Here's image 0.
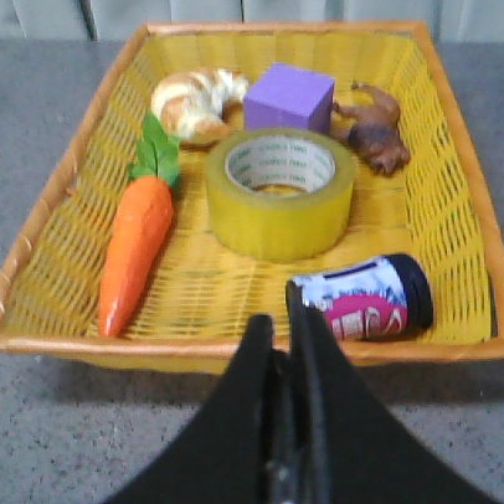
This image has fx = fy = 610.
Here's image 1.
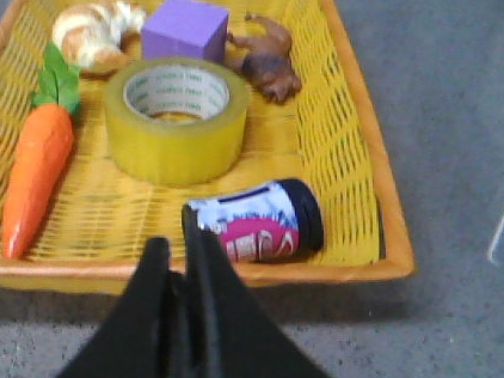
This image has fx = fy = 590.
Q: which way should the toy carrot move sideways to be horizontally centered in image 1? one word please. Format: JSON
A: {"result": "right"}
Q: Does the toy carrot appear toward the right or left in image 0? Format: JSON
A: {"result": "left"}
